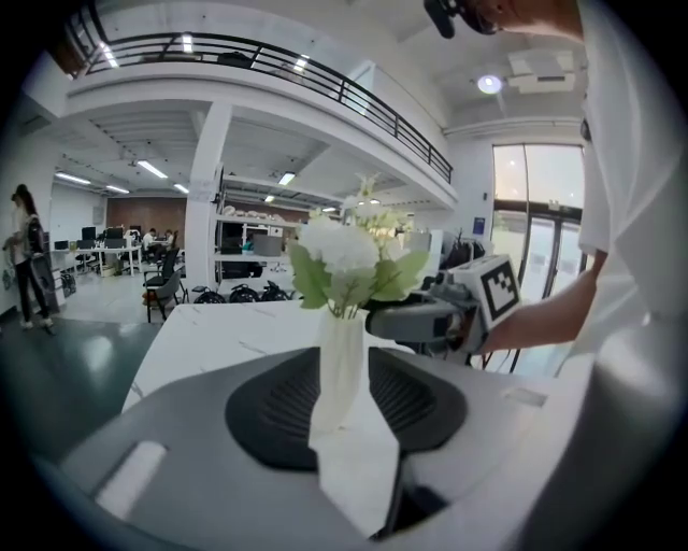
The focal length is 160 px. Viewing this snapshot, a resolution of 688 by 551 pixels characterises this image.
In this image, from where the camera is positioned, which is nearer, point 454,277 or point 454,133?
point 454,277

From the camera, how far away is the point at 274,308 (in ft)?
1.967

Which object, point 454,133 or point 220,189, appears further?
point 454,133

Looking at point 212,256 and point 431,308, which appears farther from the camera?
point 212,256

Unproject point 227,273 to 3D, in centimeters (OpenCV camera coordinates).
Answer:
(-172.2, 4.4, 205.5)

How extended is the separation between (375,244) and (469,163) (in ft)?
19.413

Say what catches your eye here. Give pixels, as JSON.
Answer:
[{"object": "vase", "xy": [342, 365]}]

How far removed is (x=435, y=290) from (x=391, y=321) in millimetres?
95

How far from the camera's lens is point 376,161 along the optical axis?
2294mm

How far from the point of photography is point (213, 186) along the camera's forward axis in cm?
118.0

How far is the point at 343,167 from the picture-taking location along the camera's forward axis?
10.450 feet

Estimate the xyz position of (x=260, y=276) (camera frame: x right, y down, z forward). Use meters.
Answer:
(-1.915, 0.116, 3.402)

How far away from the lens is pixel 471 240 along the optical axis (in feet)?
12.180

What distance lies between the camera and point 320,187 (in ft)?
15.092

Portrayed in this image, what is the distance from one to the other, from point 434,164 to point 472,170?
1.358 m

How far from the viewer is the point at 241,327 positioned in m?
0.432

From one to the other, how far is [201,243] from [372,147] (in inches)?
98.75

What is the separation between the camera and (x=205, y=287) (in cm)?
124.8
